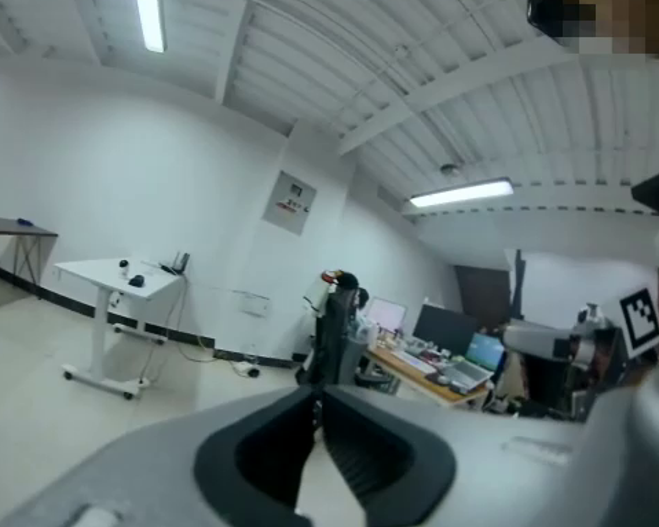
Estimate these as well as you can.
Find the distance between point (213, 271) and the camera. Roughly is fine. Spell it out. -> One hundred ninety centimetres.
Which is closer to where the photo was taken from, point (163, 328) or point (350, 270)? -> Point (163, 328).
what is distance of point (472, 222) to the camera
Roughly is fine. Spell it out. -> Two hundred sixty-five centimetres.
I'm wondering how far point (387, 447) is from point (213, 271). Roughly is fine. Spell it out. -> Two hundred nineteen centimetres.
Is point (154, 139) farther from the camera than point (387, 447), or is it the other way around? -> Point (154, 139).
